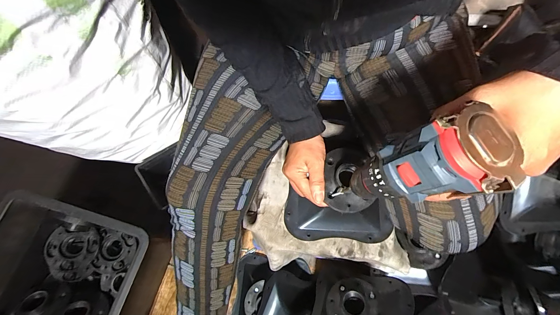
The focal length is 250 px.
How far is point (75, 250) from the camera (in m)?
0.49
